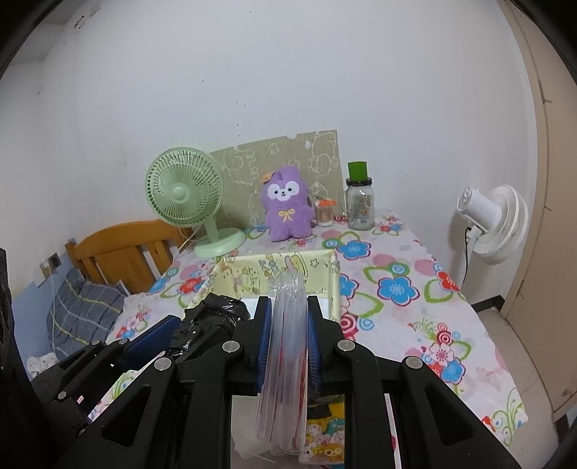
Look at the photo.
Please compare the point at (283, 225) and the point at (390, 253) and say which is nearer to the camera.
the point at (390, 253)

Tell me the distance between the camera and the point at (280, 393). Give it in metres.
~0.085m

which one closer to camera, the point at (103, 317) or the floral tablecloth at (396, 289)?
the floral tablecloth at (396, 289)

